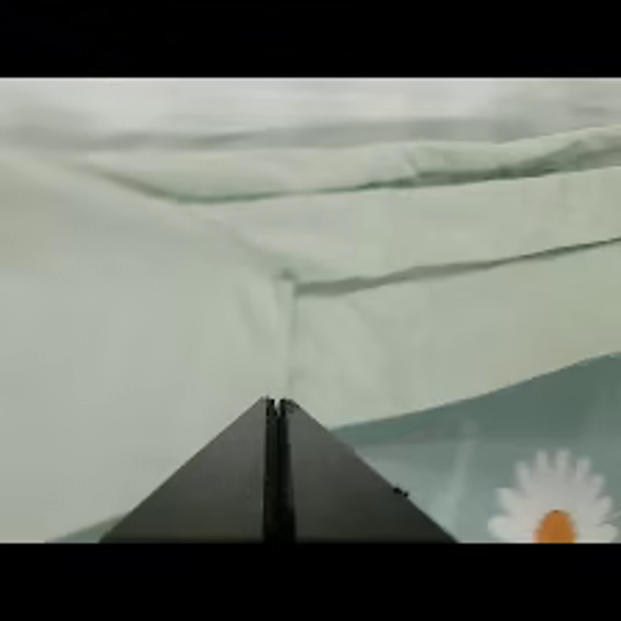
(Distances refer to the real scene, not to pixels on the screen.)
direct distance the spot at pixel (395, 173)–the spot at pixel (106, 428):
23 centimetres
real distance the spot at pixel (503, 120) to the spot at pixel (417, 106):
7 centimetres
the spot at pixel (106, 428) z distance from camera:
32 centimetres
